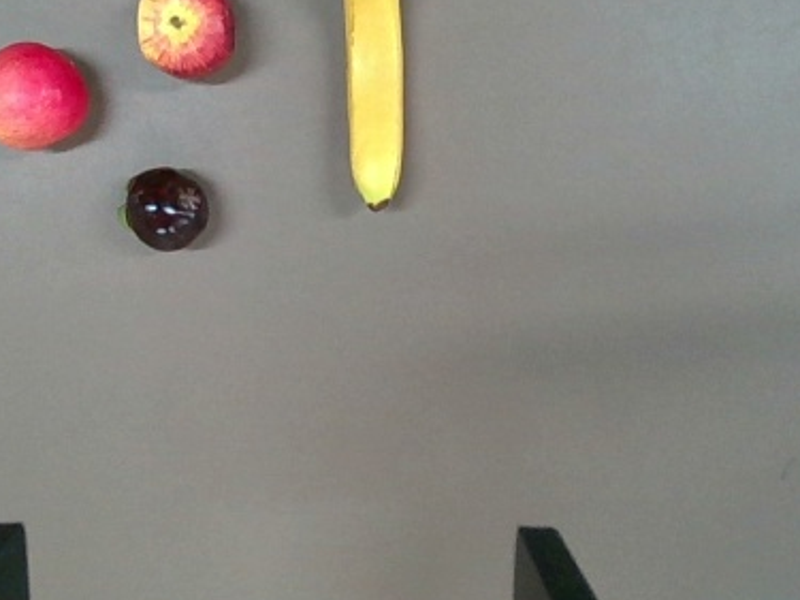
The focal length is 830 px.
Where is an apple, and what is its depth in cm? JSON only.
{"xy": [188, 24], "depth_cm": 55.7}
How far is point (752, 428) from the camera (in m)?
0.64
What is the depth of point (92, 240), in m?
0.64
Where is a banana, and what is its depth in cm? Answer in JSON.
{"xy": [370, 62], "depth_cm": 56.9}
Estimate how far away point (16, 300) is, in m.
0.65
